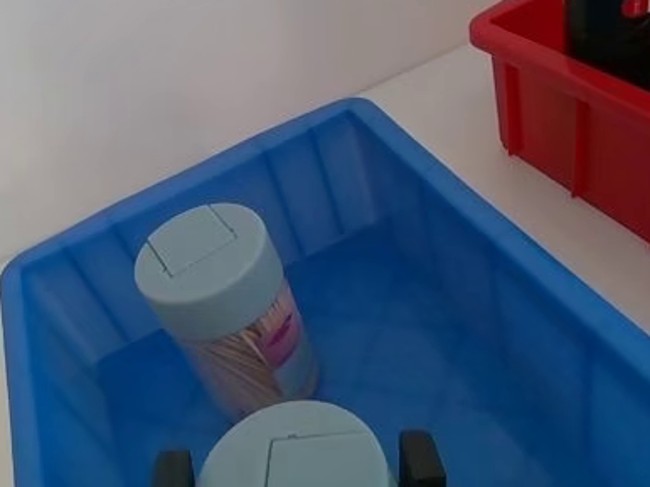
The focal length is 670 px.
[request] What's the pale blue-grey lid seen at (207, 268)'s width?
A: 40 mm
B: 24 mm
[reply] A
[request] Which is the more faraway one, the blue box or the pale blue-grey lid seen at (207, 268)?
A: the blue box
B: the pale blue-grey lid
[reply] A
